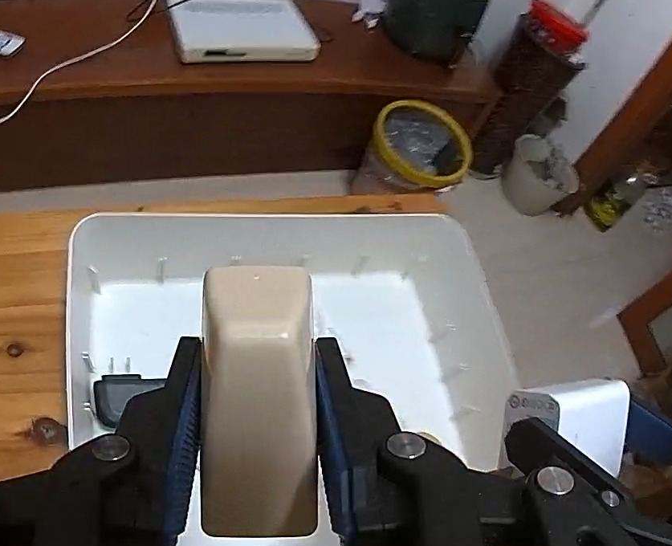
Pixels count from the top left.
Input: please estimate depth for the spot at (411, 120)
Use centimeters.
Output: 120.3 cm
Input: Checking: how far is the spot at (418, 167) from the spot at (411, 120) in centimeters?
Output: 12.6 cm
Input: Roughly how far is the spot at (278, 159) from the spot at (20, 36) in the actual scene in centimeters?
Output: 72.0 cm
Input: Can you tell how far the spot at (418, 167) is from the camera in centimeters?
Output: 118.7 cm
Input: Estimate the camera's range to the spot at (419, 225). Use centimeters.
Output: 41.0 cm
